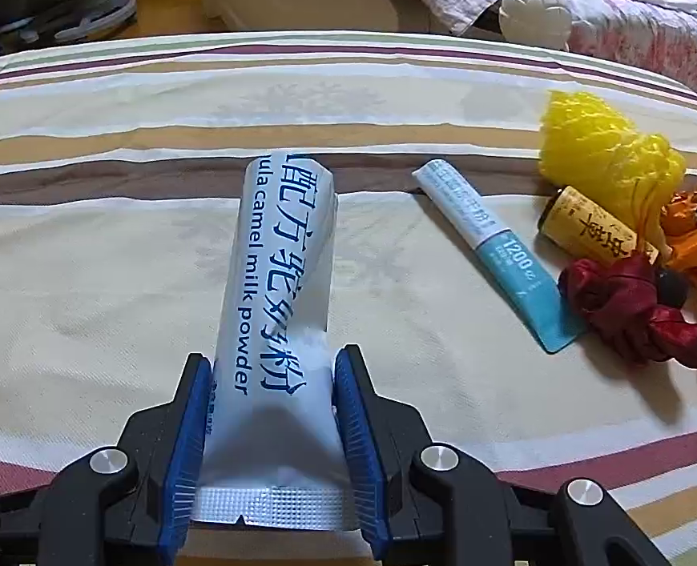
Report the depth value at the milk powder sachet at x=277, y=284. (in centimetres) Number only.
11.1
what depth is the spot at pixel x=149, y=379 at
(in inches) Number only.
5.5
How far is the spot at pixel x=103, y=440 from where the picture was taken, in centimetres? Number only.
12.5
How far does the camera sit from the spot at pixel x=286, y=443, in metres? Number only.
0.102
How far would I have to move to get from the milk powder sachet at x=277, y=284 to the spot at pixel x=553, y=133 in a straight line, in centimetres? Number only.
14.9
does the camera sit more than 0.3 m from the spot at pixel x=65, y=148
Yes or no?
No.
